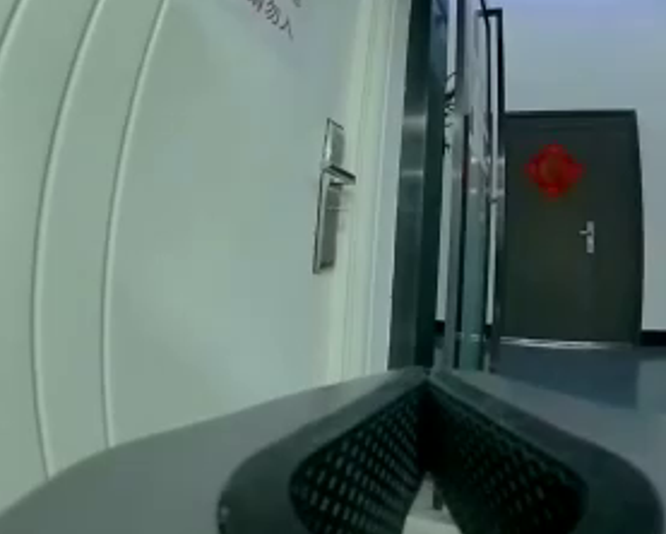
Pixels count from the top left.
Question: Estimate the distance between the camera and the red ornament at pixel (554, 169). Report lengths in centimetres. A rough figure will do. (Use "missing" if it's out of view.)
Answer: 296

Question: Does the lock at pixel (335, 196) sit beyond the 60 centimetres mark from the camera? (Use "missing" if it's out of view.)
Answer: Yep.

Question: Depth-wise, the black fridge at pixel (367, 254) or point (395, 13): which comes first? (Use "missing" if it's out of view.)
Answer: missing

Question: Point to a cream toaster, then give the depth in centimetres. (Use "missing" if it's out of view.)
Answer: missing

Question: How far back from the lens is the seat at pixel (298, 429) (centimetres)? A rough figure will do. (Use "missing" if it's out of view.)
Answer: missing

